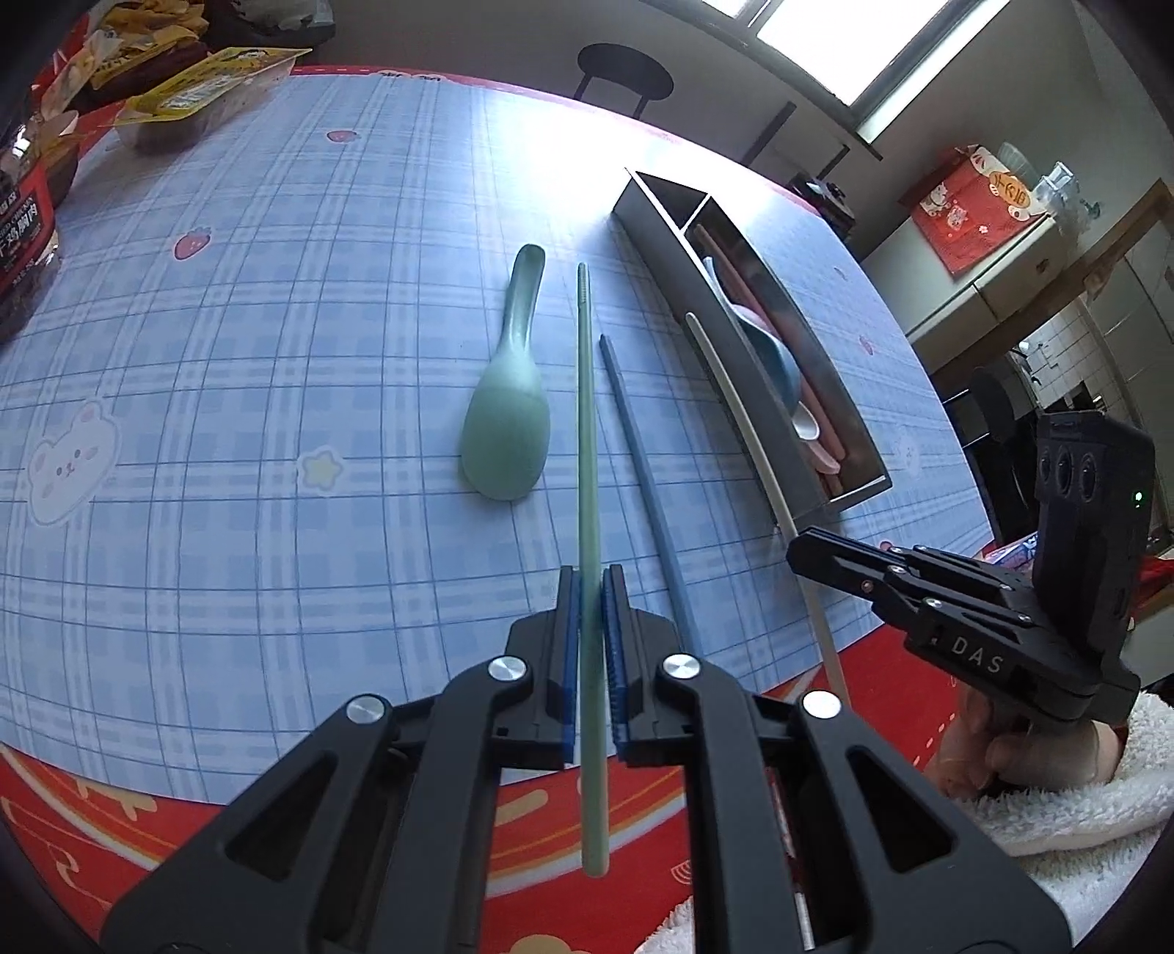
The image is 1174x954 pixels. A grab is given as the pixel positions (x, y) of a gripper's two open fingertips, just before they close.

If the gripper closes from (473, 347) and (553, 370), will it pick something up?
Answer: Yes

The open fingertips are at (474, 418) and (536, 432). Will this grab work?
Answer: No

